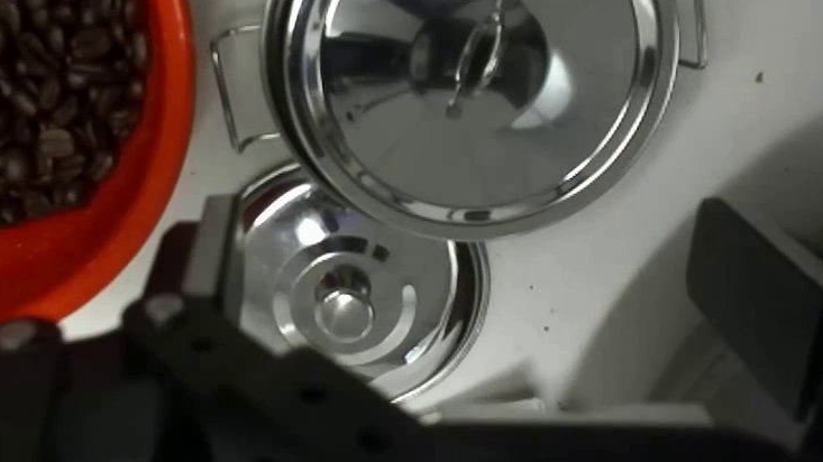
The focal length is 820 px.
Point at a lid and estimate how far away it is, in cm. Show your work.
Location: (474, 2)
Endpoints: (265, 47), (677, 47)
Size in the image = 677 - 265 = 412 px
Actual size ≈ 10.2 cm
Distance from the camera = focal length * actual size / size in the image = 820 * 10.2 / 412 = 20.3 cm
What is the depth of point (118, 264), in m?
0.218
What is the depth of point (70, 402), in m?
0.102
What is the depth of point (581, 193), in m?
0.213
